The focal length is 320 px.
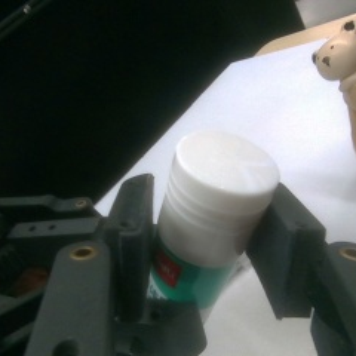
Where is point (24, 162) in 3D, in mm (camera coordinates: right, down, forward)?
(-475, -48, 979)

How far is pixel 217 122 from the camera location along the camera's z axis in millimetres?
446

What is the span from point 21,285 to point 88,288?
104mm

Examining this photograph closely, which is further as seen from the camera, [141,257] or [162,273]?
[162,273]

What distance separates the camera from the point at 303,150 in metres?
0.293

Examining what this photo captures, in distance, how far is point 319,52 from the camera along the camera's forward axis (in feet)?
0.610

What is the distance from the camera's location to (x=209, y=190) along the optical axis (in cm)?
7.3

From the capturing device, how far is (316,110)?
0.326 meters

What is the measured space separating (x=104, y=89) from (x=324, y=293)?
108.2 centimetres

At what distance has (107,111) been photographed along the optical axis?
1079 mm

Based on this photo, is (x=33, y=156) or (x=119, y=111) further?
(x=119, y=111)

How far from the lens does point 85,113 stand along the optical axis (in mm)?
1045

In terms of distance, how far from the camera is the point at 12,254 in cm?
13.8

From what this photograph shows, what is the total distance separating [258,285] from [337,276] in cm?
16.6

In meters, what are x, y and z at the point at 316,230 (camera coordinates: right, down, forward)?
(0.030, 0.011, 0.070)

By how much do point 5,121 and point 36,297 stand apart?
3.373 feet
